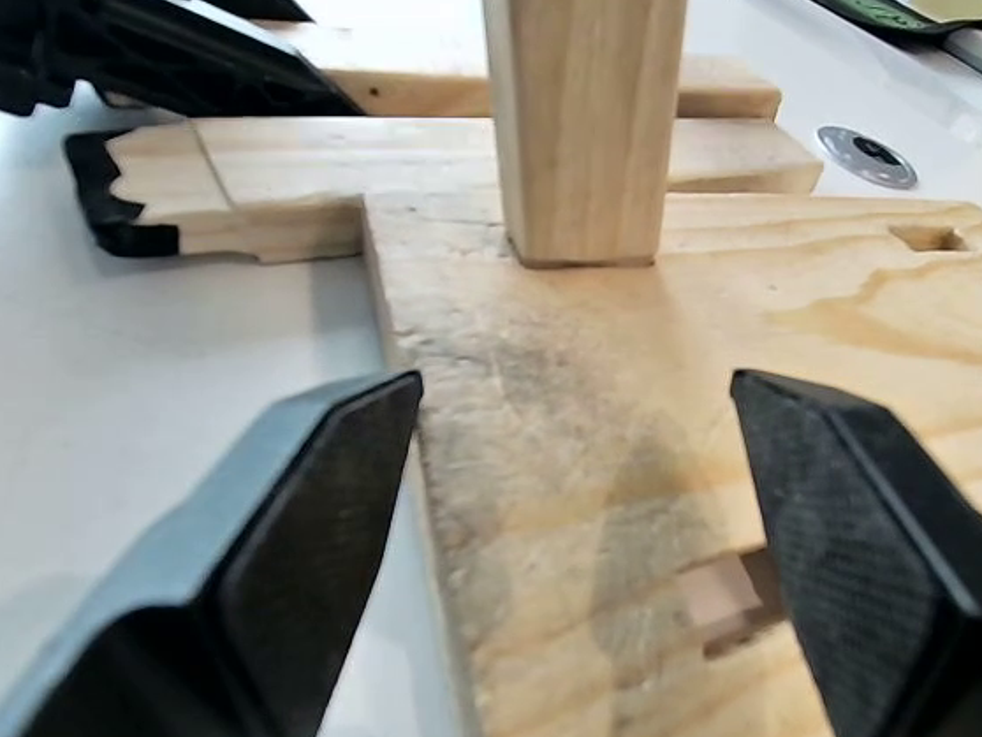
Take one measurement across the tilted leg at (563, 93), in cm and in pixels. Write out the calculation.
Actual size ~ 4.1 cm
Endpoints: (491, 93), (678, 93)
Size in pixels = 678 - 491 = 187 px
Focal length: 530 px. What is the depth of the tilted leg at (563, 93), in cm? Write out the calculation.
Depth = focal length * actual size / size in pixels = 530 * 4.1 / 187 = 11.6 cm
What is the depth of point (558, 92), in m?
0.111
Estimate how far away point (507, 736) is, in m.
0.067
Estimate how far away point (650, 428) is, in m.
0.105
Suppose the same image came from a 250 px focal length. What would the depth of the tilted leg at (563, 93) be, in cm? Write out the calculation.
Depth = focal length * actual size / size in pixels = 250 * 4.1 / 187 = 5.5 cm
